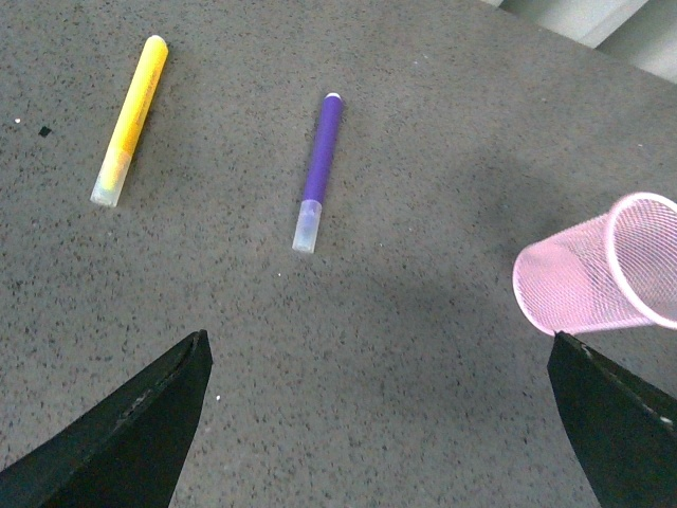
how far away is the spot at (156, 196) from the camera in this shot approximately 0.28 metres
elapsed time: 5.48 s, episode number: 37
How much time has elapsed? The elapsed time is 5.48 s.
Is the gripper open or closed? Open
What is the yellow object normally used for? Writing or drawing
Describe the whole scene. A yellow marker and a purple marker lie apart on a dark grey speckled surface, with a pink mesh cup on its side at the right. Two black gripper fingers reach in from the lower left and lower right, and something pale shows in the top right corner.
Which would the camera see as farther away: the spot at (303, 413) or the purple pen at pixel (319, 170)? the purple pen at pixel (319, 170)
